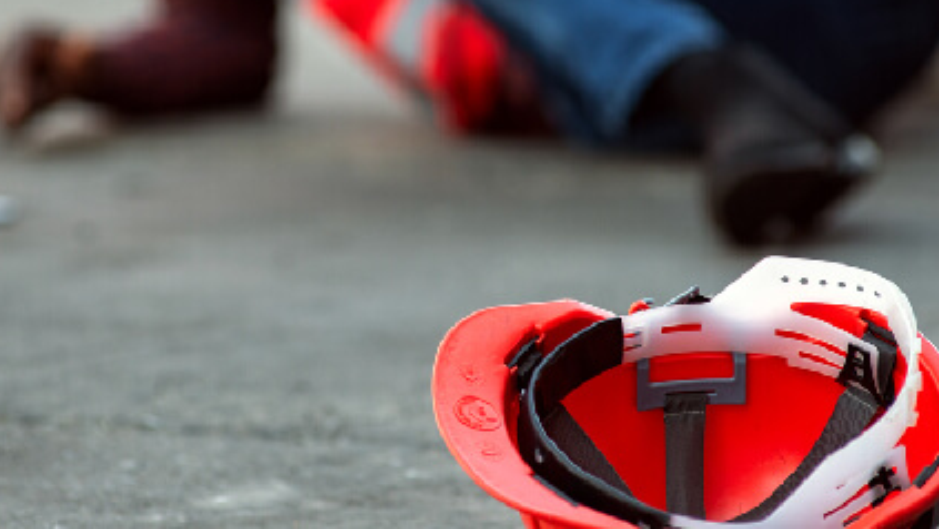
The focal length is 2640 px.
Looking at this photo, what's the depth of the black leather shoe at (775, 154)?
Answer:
83.0in.
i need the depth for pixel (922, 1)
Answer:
That's 100.0in.
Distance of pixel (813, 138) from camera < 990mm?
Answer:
Nope.
